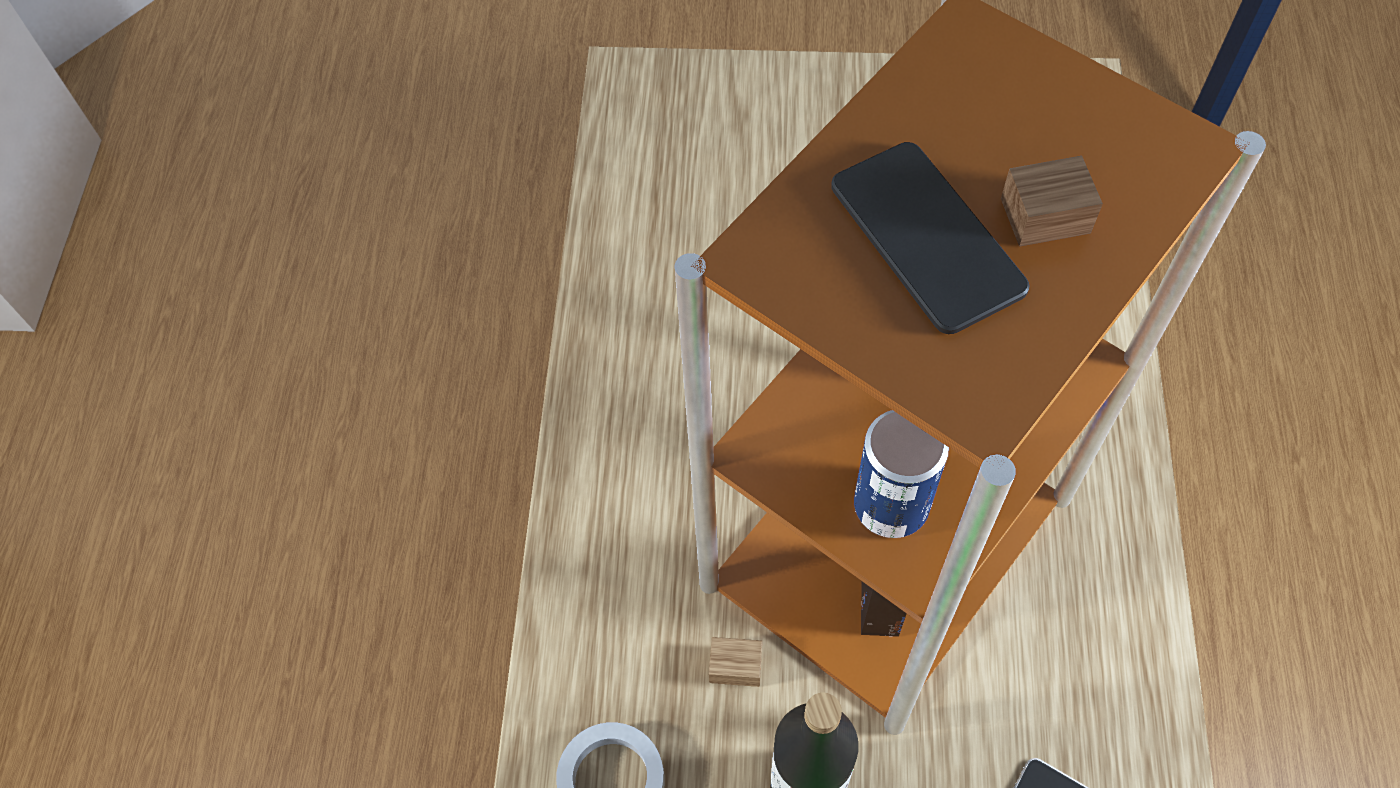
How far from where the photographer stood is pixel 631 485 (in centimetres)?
150.6

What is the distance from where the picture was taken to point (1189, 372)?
2444 millimetres

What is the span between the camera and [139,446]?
243.0 centimetres

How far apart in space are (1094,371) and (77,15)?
252.2 cm

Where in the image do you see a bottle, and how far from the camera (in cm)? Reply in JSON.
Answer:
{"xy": [814, 746], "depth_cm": 112.0}

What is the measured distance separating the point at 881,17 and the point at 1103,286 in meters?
2.158

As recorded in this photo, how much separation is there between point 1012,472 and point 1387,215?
2179mm

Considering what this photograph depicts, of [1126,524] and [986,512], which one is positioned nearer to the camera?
[986,512]

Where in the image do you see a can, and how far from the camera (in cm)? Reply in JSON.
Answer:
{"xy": [897, 476], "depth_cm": 102.0}

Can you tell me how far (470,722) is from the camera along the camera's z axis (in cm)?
216.6

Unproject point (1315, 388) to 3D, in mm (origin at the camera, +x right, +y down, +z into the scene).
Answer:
(1144, -10, 2421)

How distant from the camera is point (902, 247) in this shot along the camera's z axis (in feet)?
2.911

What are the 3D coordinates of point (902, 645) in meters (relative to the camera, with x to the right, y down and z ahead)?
(0.217, 0.269, 1.394)

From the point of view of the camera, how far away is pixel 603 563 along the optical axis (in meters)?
1.461

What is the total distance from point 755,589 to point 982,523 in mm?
594

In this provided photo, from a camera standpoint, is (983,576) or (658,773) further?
(983,576)

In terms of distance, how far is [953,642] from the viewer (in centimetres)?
139.4

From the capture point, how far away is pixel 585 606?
1.438 meters

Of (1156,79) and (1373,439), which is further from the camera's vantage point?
(1156,79)
